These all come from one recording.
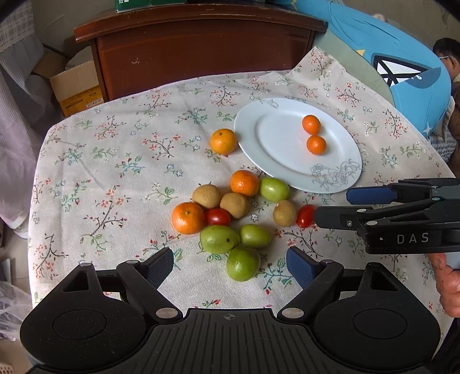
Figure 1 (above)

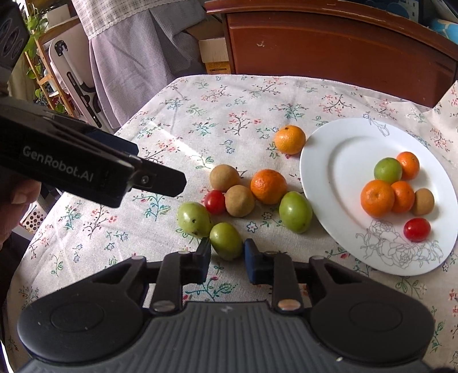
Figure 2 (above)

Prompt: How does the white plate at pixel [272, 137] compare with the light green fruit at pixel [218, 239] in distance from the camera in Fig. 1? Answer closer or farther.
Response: Farther.

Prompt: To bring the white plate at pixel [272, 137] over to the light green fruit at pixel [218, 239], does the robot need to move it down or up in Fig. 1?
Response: Down.

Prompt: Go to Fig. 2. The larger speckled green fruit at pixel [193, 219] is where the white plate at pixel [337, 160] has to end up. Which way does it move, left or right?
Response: Left.

